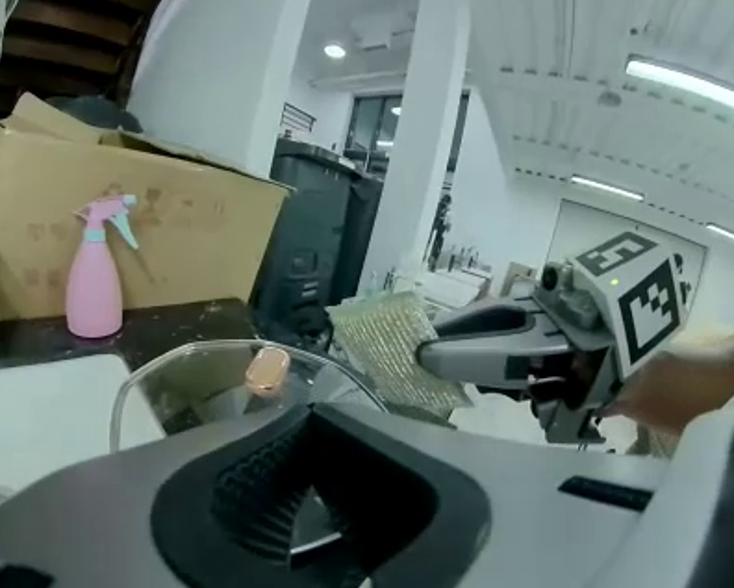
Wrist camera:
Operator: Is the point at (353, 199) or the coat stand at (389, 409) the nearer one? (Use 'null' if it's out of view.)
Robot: null
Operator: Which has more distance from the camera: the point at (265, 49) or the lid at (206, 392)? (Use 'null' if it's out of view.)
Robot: Of the lid at (206, 392) and the point at (265, 49), the camera is farther from the point at (265, 49).
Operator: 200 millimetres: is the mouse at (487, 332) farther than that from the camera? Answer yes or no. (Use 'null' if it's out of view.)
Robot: null
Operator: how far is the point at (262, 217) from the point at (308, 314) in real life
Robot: The straight-line distance between the point at (308, 314) and the point at (262, 217) is 855 millimetres.
